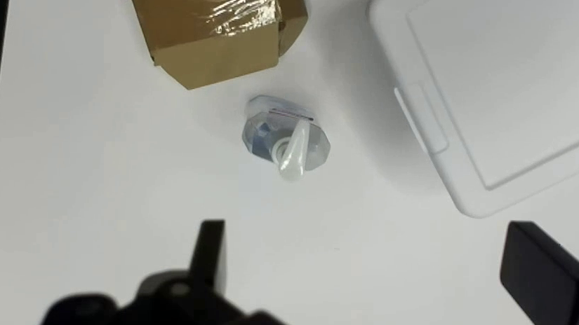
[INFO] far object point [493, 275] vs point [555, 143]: Point [493, 275].
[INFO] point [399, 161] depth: 54.7 cm.
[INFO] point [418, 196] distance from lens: 55.7 cm.
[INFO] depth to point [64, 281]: 53.9 cm.
